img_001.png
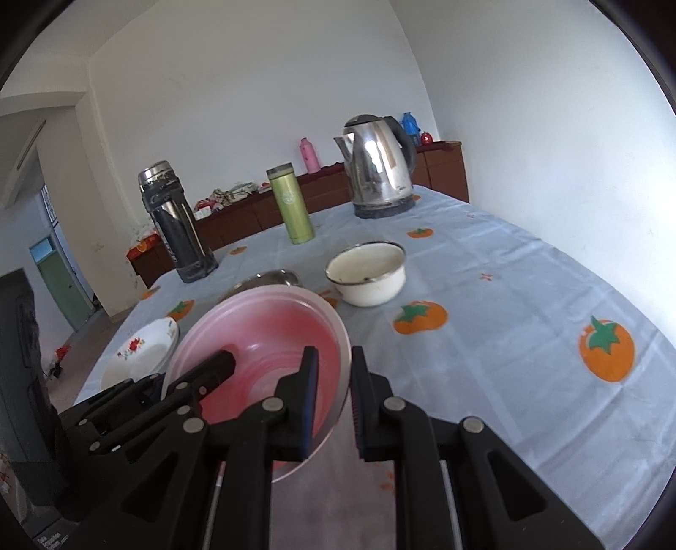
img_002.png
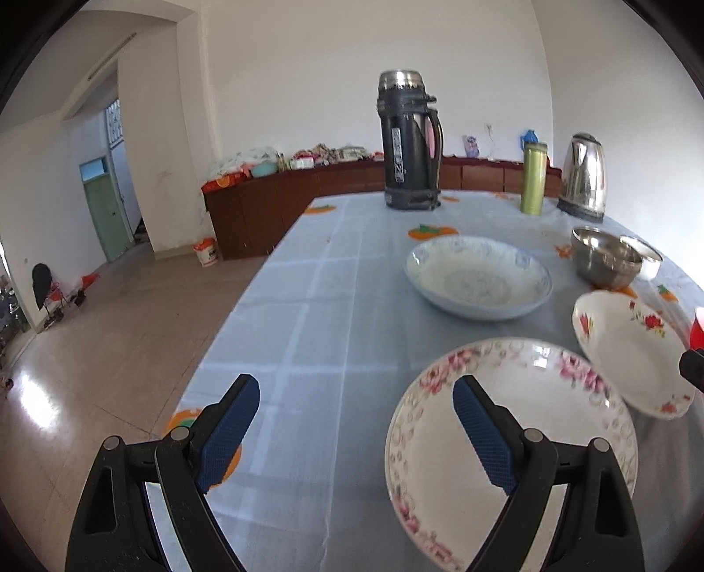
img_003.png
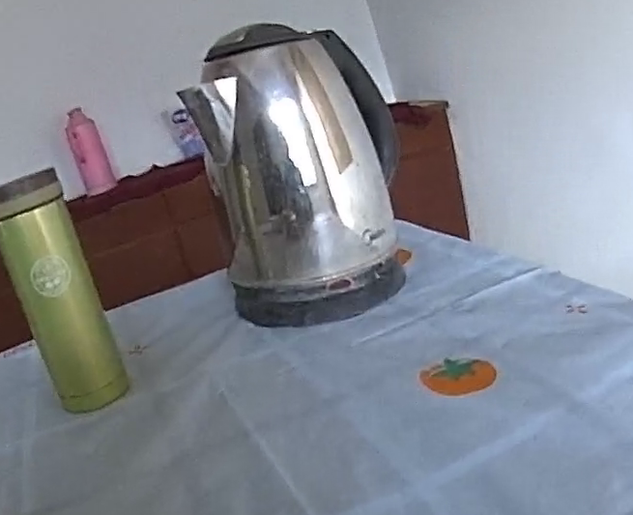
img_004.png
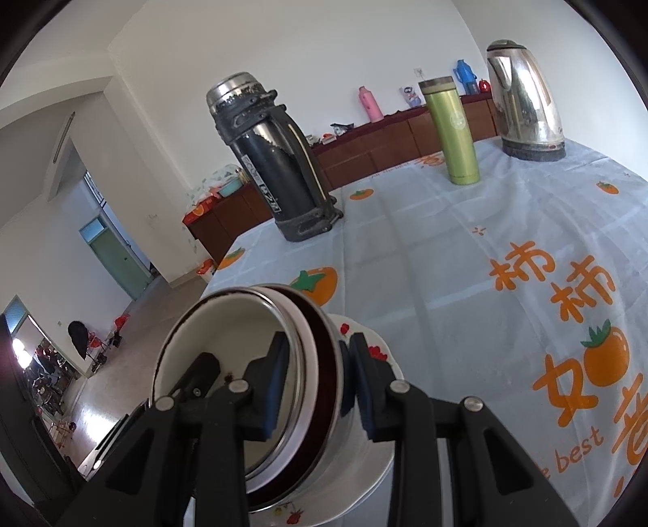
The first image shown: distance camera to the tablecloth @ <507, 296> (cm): 25
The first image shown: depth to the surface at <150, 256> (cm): 222
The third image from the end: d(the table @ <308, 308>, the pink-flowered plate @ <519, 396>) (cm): 23
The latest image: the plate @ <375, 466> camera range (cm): 10
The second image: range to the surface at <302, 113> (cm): 212
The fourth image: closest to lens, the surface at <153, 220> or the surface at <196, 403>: surface at <196, 403>
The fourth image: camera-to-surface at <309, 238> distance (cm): 45
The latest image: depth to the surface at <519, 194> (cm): 26
